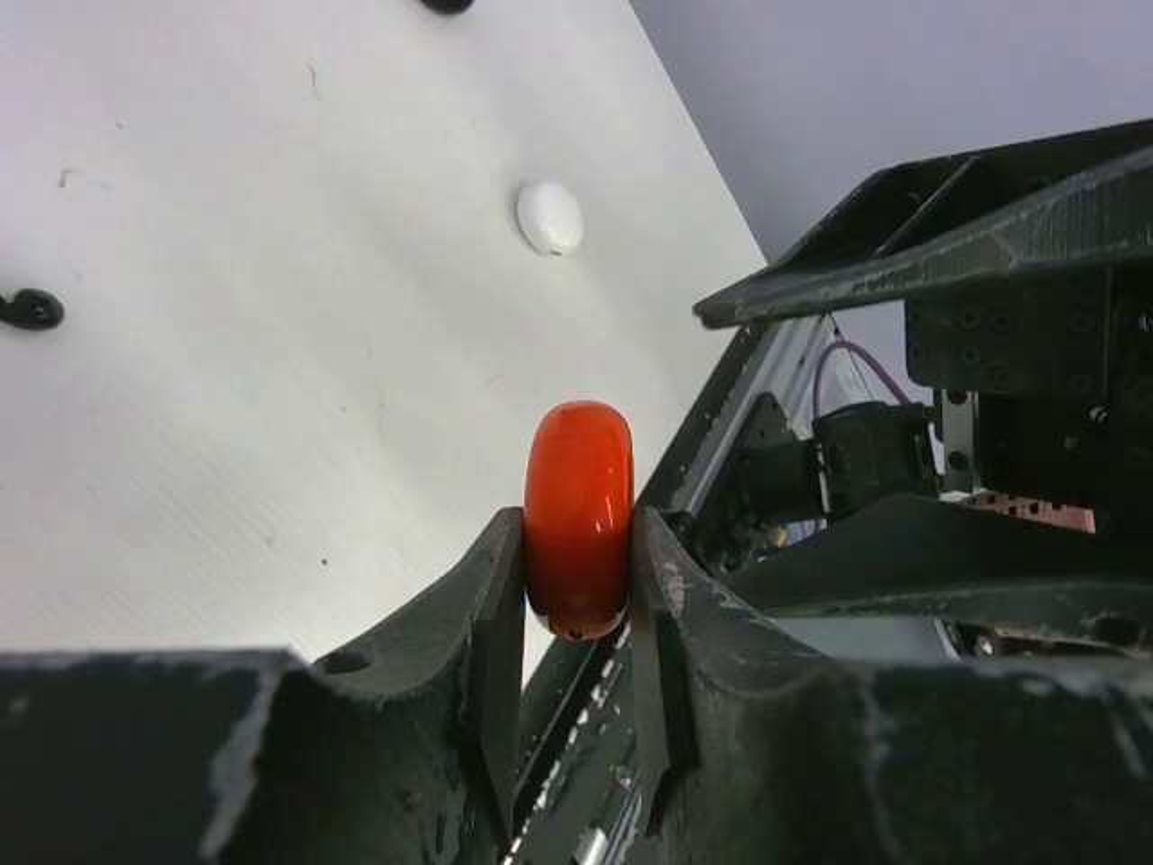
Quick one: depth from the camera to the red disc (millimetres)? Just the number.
126

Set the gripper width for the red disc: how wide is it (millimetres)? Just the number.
19

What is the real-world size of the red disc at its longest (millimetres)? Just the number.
45

